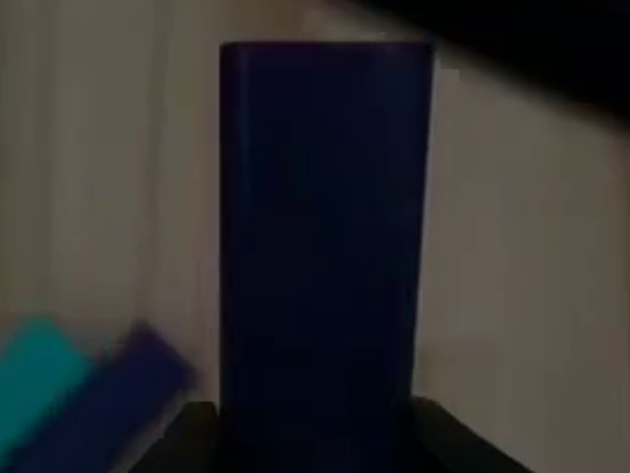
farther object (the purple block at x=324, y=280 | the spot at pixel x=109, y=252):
spot at pixel x=109, y=252
